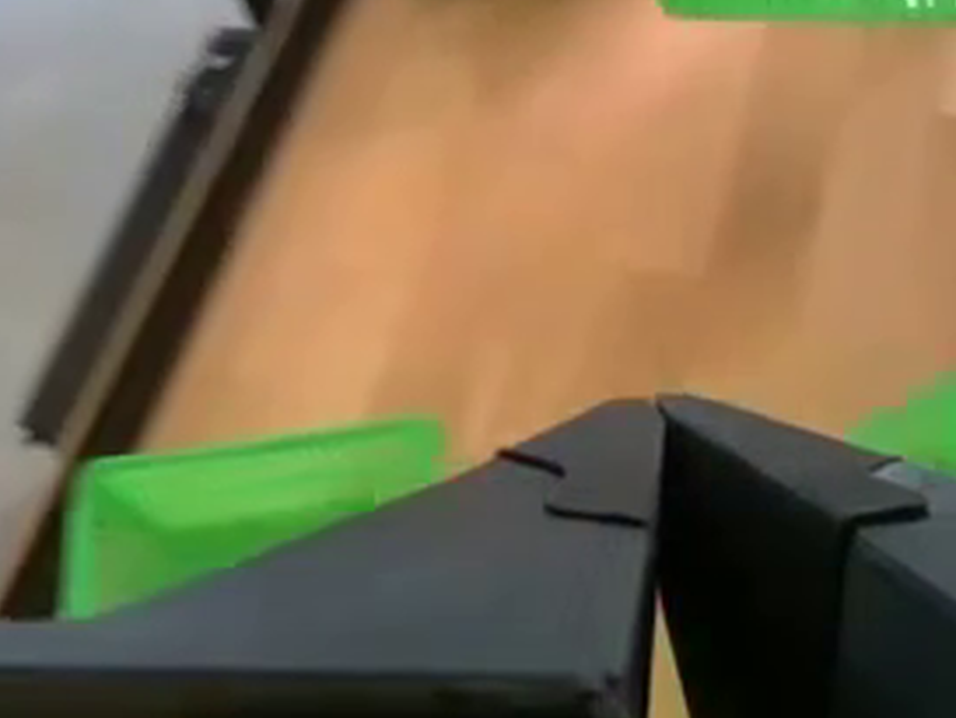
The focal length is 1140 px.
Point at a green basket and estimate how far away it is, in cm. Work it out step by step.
Pixel: (173, 513)
Opposite edges: (65, 548), (437, 424)
Size in the image = sqrt((437 - 65)^2 + (548 - 424)^2) = 392 px
Actual size: about 16.2 cm
Distance = focal length * actual size / size in the image = 1140 * 16.2 / 392 = 47.1 cm
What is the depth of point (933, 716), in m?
0.06
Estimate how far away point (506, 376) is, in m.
0.55
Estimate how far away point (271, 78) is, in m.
0.65
